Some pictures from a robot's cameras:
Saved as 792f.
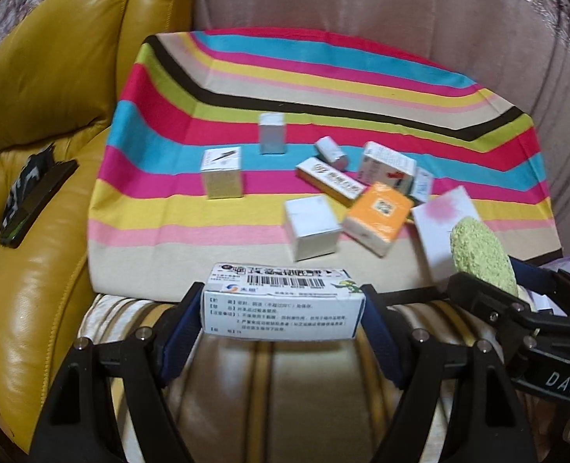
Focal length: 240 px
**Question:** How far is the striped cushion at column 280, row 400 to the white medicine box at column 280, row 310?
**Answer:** 0.058 m

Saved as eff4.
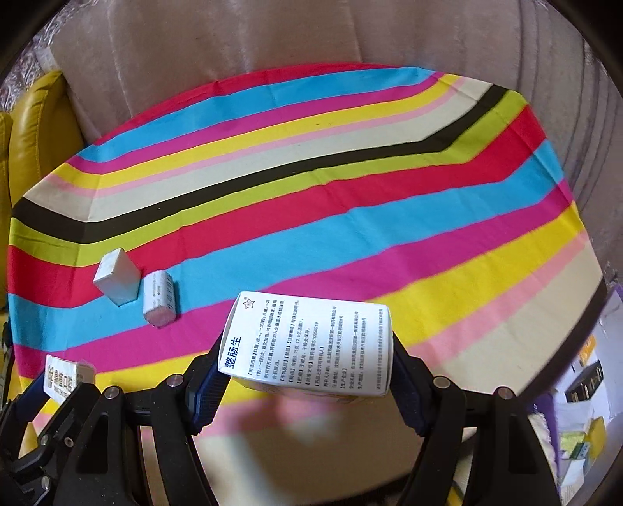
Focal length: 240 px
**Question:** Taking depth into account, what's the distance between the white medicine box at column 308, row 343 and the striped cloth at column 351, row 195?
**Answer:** 0.219 m

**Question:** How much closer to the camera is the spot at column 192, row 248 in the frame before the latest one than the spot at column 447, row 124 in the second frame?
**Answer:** 0.113 m

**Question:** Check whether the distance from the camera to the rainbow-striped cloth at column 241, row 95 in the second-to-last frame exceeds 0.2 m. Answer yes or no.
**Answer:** Yes

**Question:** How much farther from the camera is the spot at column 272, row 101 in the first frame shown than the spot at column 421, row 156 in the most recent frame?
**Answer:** 0.086 m

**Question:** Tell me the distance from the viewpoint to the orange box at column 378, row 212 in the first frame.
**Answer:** 0.222 m

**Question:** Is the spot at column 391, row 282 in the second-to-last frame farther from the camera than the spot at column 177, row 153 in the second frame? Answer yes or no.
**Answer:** No

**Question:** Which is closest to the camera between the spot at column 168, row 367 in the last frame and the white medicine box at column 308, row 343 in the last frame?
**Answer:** The white medicine box at column 308, row 343 in the last frame

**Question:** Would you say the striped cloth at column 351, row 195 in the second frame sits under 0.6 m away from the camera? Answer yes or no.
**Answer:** Yes

